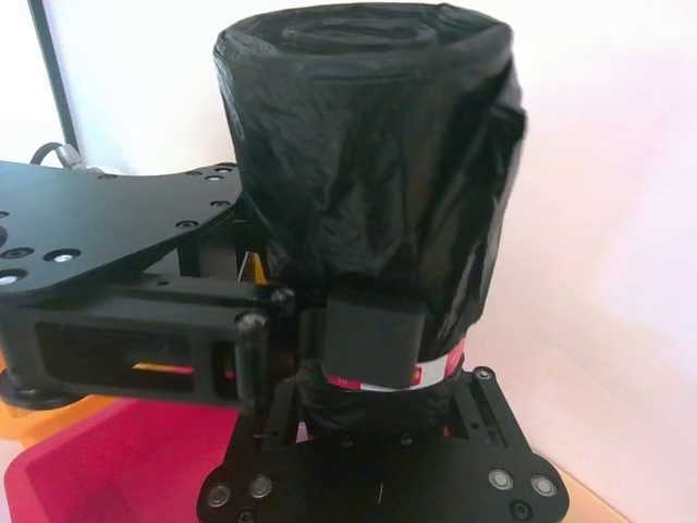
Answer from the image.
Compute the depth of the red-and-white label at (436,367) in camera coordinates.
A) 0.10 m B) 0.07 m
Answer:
A) 0.10 m
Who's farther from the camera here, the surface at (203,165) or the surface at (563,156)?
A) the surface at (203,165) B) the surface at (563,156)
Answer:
A) the surface at (203,165)
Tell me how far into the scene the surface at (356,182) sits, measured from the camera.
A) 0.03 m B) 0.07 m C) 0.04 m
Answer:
B) 0.07 m
